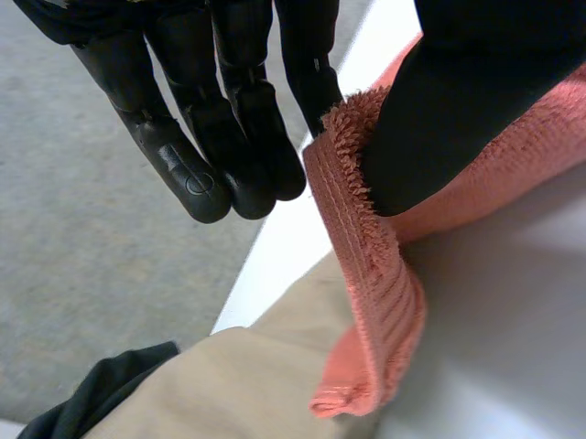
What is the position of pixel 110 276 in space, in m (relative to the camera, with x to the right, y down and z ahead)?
(-0.281, 0.083, 0.547)

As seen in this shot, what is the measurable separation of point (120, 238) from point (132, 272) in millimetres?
56

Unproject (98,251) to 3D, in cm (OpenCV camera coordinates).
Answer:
(-29.4, 4.3, 53.8)

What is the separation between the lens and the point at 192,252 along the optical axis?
58.8cm

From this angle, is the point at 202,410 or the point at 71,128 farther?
the point at 71,128

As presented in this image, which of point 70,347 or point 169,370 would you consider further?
point 70,347

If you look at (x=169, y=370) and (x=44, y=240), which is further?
(x=44, y=240)

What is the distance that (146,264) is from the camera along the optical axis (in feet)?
1.851

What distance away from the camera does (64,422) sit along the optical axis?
0.206 meters

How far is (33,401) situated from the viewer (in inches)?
20.80

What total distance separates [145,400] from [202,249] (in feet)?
1.315

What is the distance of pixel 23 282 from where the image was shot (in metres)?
0.508

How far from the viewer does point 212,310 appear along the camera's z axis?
0.608 m

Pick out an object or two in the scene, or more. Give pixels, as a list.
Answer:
- ribbed hem [366, 274]

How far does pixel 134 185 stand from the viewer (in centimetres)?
54.5

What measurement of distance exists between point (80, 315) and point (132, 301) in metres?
0.075

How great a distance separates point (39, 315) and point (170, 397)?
17.43 inches

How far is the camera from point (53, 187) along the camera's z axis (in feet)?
1.669
